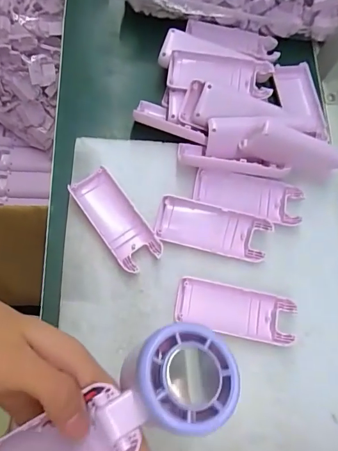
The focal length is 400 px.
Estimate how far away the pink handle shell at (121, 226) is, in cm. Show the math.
Edge pixels: (75, 182), (138, 272)
Real span ≈ 10.4 cm
Apparent span = sqrt((138 - 75)^2 + (272 - 182)^2) = 110 px
Distance = focal length * real span / apparent span = 400 * 10.4 / 110 = 37.8 cm
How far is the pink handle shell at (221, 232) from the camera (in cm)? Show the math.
Edge pixels: (161, 201), (273, 229)
Real span ≈ 10.9 cm
Apparent span = sqrt((273 - 161)^2 + (229 - 201)^2) = 115 px
Distance = focal length * real span / apparent span = 400 * 10.9 / 115 = 37.9 cm
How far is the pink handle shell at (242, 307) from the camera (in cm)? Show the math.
Edge pixels: (174, 309), (295, 335)
Real span ≈ 11.1 cm
Apparent span = sqrt((295 - 174)^2 + (335 - 309)^2) = 124 px
Distance = focal length * real span / apparent span = 400 * 11.1 / 124 = 35.8 cm
